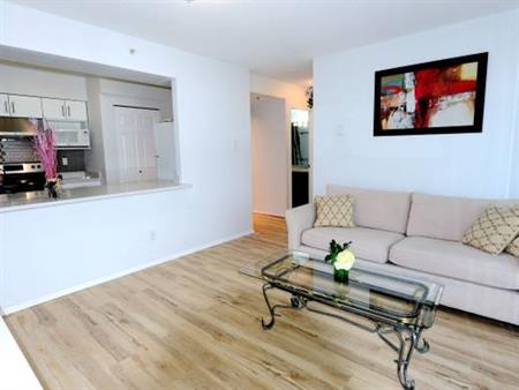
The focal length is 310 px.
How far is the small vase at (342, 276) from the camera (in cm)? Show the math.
Edges: (333, 275), (348, 275)
True size ≈ 10.3 cm
Size in pixels = 348 - 333 = 15 px
Depth = focal length · true size / size in pixels = 310 · 10.3 / 15 = 212.9 cm
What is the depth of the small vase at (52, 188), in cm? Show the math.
Edges: (52, 178), (53, 198)
True size ≈ 18.7 cm
Size in pixels = √((53 - 52)² + (198 - 178)²) = 20 px
Depth = focal length · true size / size in pixels = 310 · 18.7 / 20 = 289.9 cm
